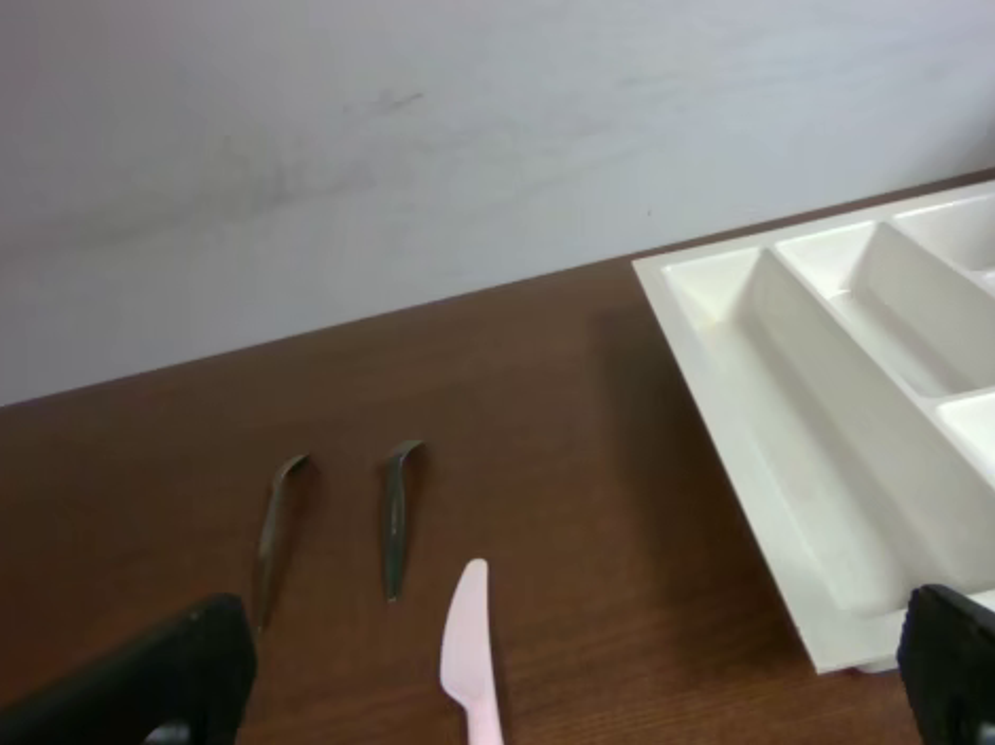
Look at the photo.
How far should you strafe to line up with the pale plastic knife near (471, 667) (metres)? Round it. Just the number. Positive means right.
-0.05

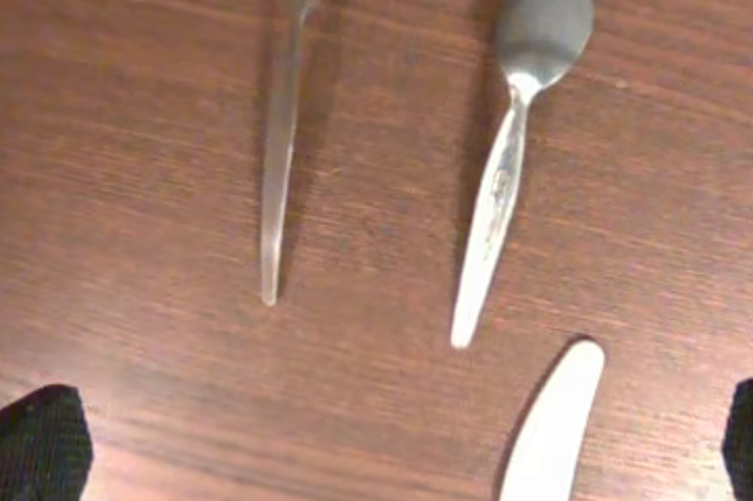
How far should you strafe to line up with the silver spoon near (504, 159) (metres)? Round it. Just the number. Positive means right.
0.03

